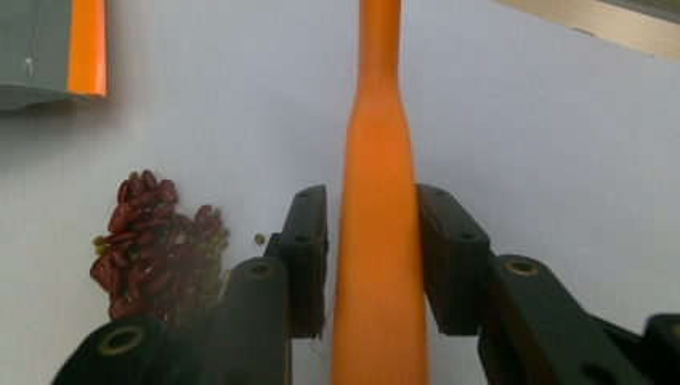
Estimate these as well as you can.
Q: How much distance separates the camera from the beans @ 156,241, in millimeters?
A: 155
Q: How do point 241,307 and point 435,259 compare, which is closer to the camera?
A: point 241,307
Q: Measure the handle @ 377,265 to point 188,127, straight line. Answer in millimeters.
A: 168
Q: Looking at this photo, is point 188,127 or the handle @ 377,265 farther from where the picture was taken?
A: point 188,127
